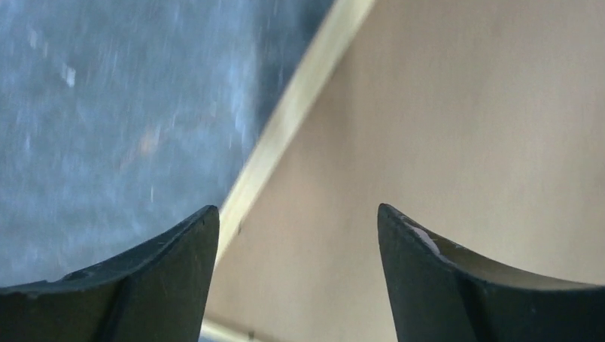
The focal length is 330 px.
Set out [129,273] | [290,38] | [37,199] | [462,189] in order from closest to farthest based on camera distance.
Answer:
[129,273] < [290,38] < [462,189] < [37,199]

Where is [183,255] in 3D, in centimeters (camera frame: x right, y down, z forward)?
(-3.8, 2.6, 10.2)

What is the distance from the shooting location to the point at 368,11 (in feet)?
0.537

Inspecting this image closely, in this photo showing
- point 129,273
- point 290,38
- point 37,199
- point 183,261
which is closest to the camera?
point 129,273

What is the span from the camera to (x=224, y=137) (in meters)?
0.201

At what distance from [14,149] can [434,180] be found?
0.907 feet

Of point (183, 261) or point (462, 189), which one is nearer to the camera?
point (183, 261)

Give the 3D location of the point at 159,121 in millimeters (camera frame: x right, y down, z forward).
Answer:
(-88, -31, 199)

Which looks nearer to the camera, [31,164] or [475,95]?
[475,95]

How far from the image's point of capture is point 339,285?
0.252 m

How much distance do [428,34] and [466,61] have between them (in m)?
0.025

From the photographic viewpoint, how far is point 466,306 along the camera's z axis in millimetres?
68

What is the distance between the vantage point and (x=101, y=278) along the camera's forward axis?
70 millimetres

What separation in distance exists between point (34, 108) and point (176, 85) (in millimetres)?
96

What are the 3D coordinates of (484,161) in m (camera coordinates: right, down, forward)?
(0.110, -0.006, 0.195)

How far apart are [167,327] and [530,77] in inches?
7.93

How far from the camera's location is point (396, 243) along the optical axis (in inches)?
4.60

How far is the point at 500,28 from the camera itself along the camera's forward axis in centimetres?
16.3

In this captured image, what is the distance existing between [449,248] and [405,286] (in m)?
0.024

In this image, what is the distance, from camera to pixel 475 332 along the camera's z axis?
0.065 meters

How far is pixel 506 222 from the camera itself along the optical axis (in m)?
0.212

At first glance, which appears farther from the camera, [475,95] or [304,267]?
[304,267]

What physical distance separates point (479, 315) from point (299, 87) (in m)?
0.147
